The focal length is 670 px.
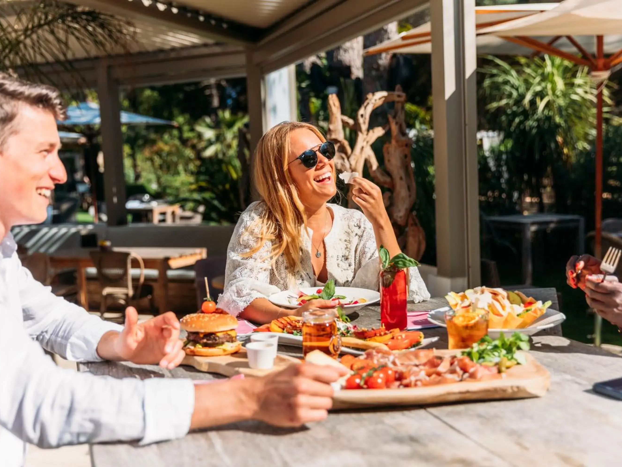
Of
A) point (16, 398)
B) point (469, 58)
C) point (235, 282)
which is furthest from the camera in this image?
point (469, 58)

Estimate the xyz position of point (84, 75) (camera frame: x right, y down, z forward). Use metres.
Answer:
(-3.37, -2.35, 9.93)

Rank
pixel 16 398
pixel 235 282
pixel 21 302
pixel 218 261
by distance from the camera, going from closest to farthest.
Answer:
pixel 16 398 < pixel 21 302 < pixel 235 282 < pixel 218 261

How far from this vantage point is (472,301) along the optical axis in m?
2.00

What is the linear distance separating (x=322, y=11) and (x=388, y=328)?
4.42 meters

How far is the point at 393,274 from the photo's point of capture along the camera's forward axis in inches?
85.5

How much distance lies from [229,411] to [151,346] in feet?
1.71

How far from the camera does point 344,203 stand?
5.60 m

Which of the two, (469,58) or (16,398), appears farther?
(469,58)

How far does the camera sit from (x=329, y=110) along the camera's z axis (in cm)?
482

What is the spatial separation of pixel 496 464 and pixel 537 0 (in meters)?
10.7

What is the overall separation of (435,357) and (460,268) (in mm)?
2568

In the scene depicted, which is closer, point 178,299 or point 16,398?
point 16,398

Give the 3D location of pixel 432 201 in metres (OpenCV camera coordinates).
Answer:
(1.16, -0.30, 6.33)

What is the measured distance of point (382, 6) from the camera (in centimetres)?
479

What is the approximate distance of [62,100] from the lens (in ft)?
5.50

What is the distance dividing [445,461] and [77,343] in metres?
1.19

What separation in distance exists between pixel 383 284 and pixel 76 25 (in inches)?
245

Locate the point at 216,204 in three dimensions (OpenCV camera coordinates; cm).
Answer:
(-136, -41, 959)

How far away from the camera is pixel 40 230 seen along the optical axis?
9704 millimetres

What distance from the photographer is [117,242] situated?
31.2 ft

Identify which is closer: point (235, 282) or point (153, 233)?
point (235, 282)

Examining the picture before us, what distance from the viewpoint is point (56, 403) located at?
1.26 m
